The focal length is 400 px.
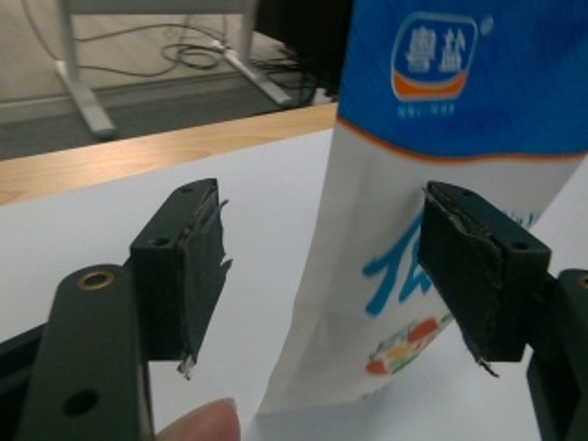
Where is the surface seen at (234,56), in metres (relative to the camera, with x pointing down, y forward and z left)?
(-0.838, 2.030, 0.304)

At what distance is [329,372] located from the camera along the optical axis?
0.525ft

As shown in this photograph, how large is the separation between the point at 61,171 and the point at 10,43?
186.6 centimetres

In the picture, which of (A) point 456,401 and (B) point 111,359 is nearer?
(B) point 111,359

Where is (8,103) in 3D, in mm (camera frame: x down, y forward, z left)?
(-414, 1407, 1013)

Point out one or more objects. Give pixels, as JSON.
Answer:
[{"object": "pouch", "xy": [458, 157]}]

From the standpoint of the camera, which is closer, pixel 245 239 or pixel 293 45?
pixel 245 239

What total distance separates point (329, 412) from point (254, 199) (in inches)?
6.06

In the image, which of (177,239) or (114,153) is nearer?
(177,239)

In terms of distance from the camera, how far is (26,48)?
1.679 meters

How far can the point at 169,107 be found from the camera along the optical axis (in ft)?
5.258

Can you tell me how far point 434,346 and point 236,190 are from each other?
0.170 metres

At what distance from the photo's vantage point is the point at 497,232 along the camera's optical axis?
0.258 feet

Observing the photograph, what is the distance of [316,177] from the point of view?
32.9 cm

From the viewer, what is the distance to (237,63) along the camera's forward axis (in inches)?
77.47

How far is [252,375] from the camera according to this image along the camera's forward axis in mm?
197

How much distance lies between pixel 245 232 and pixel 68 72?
157.4cm

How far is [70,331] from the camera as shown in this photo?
6.3 centimetres
